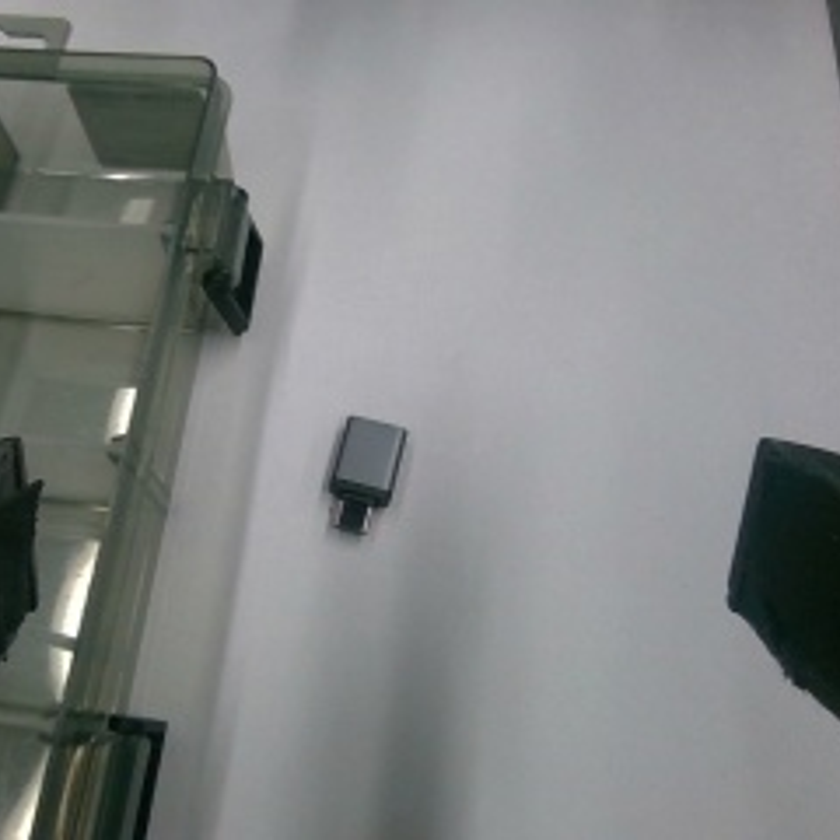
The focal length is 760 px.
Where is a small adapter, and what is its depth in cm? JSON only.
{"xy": [369, 453], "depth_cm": 17.5}
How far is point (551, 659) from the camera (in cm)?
16.6
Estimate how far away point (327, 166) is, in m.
0.217
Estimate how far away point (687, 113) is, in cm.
21.9
